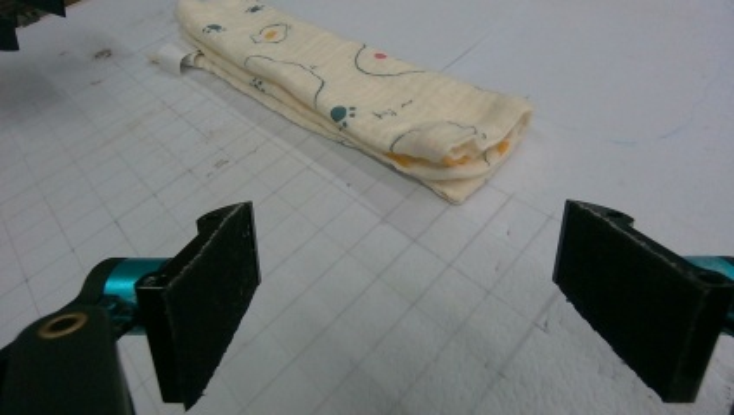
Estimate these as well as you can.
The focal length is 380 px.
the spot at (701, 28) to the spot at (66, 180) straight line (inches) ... 16.4
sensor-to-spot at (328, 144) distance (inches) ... 8.6
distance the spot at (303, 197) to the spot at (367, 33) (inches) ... 6.7
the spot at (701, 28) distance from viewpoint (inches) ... 9.4
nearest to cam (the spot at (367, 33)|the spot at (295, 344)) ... spot at (295, 344)
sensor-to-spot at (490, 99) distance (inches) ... 7.6
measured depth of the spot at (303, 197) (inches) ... 7.7
